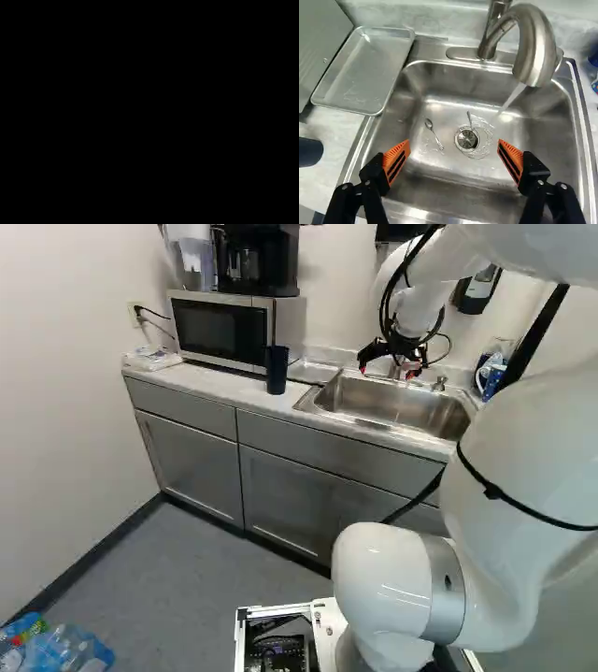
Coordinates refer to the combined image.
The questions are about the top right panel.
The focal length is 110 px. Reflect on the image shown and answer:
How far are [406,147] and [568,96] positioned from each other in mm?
447

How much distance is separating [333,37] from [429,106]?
15.12 inches

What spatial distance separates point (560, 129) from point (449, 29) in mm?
479

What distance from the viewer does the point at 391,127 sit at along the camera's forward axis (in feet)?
1.183

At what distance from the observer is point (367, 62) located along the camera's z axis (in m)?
0.374

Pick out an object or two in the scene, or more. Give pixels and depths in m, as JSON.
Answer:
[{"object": "drain", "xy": [466, 139], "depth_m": 0.504}, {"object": "faucet", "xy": [535, 51], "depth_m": 0.136}, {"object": "metal tray", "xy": [362, 74], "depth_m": 0.358}]

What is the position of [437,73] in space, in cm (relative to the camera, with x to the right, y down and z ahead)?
(-5.6, -15.8, 41.0)

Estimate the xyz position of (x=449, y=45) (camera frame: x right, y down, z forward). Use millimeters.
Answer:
(-12, -250, 389)

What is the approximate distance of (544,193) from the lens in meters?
0.093

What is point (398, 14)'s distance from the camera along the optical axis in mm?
361

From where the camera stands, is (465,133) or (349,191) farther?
(465,133)

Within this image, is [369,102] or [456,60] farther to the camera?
[456,60]

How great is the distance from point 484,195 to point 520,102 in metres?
0.388

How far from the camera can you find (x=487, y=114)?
20.38 inches

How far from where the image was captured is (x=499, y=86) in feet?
1.350

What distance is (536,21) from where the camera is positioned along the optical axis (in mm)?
133

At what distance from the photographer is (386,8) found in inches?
13.78

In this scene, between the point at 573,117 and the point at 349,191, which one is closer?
the point at 349,191
